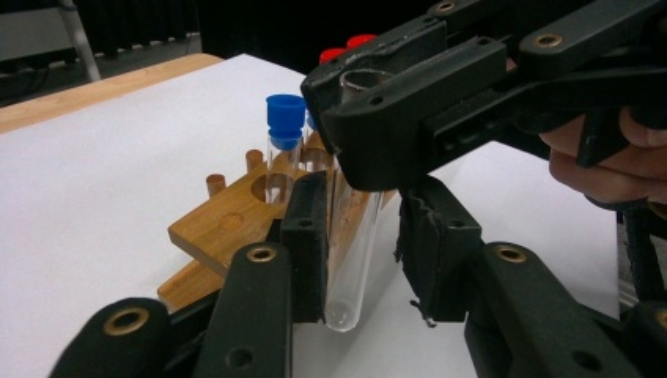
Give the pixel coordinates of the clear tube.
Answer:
(353,260)

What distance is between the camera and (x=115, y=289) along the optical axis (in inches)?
8.04

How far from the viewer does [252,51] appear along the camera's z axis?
48.85 inches

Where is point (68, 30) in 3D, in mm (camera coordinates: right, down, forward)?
(-1079, -646, 1378)

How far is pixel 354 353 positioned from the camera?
18.9cm

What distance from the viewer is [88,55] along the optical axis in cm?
143.9

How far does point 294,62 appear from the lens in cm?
113.5

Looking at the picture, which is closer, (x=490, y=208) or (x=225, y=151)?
(x=490, y=208)

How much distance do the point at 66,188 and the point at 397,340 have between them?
10.63 inches

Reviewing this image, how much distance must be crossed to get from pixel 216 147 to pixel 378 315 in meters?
0.218

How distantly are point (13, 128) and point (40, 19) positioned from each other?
1.418 meters

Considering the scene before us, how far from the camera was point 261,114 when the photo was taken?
385 millimetres

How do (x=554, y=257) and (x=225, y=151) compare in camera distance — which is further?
(x=225, y=151)

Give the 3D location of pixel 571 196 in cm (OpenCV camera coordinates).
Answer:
(22.7, 0.6, 32.4)

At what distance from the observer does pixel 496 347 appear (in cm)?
6.6

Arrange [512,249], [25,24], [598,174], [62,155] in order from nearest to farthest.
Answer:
[512,249] < [598,174] < [62,155] < [25,24]

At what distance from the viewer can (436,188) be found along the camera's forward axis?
0.290 ft

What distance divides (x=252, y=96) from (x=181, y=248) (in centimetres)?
31.2
